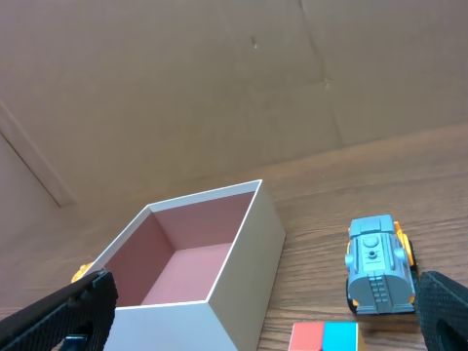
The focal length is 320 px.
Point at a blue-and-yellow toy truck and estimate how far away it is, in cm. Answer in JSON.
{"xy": [379, 258], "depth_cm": 24.8}
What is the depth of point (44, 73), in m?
0.74
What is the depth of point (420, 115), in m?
0.54
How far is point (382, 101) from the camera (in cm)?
55.2
